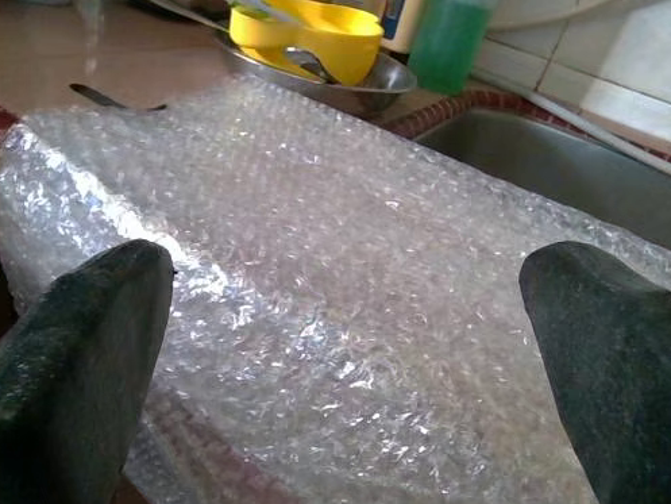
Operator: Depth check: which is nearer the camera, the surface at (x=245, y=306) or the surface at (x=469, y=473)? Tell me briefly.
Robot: The surface at (x=469, y=473), it seems.
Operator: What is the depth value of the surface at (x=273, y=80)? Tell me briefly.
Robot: It's 0.362 metres away.
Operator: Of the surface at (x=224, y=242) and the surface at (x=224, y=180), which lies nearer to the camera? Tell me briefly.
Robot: That's the surface at (x=224, y=242).
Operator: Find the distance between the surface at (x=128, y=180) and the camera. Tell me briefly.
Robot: 0.223 metres, roughly.
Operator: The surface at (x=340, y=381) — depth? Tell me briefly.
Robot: The depth is 0.174 metres.
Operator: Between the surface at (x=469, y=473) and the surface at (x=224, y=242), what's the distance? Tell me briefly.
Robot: 0.112 metres or so.
